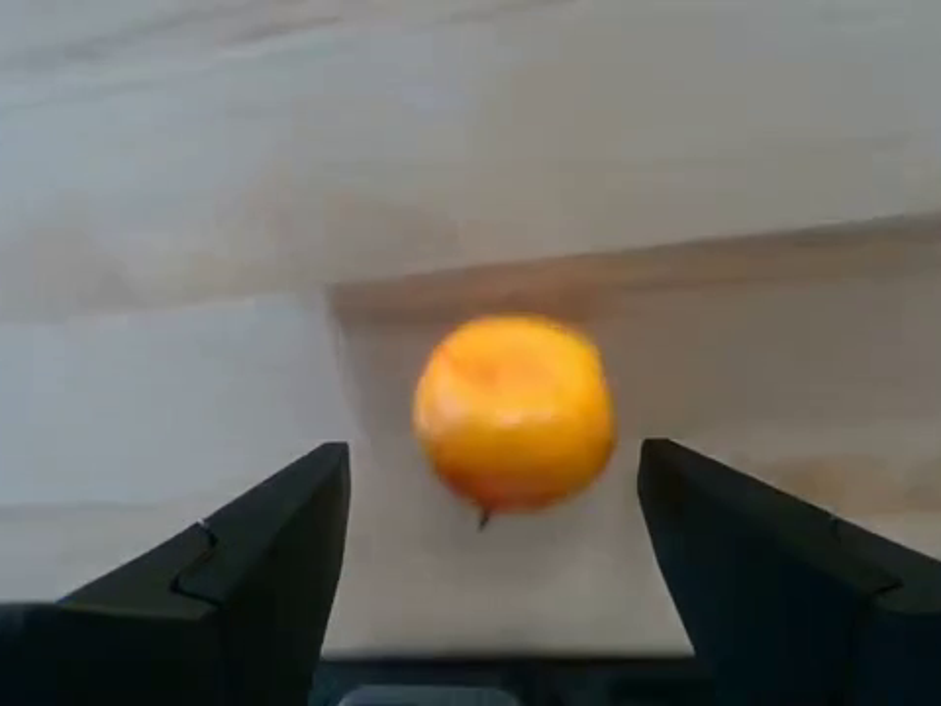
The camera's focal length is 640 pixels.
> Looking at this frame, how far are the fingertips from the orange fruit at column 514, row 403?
19 millimetres from the fingertips.
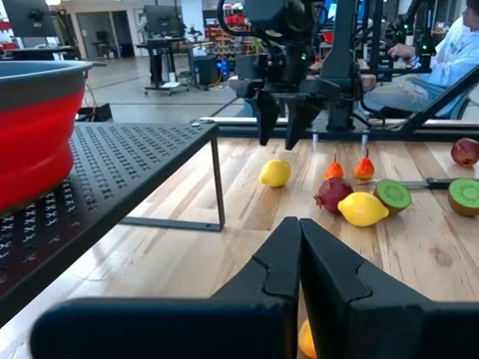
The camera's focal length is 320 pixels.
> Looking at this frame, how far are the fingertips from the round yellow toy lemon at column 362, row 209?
308 millimetres from the fingertips.
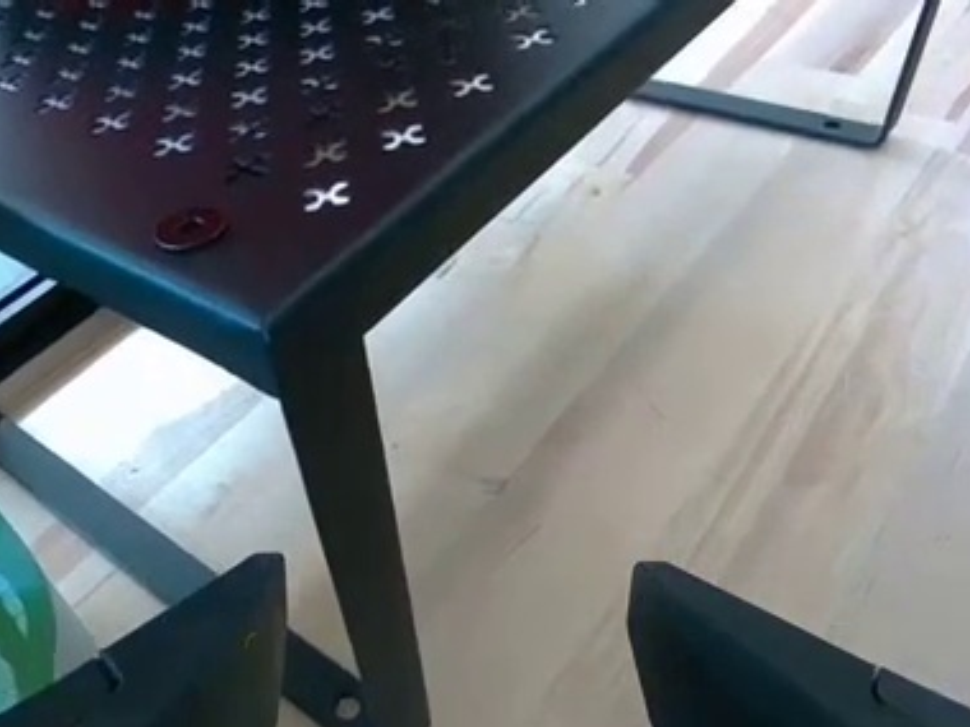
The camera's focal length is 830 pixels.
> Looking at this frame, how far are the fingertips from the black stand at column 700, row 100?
342 millimetres from the fingertips.
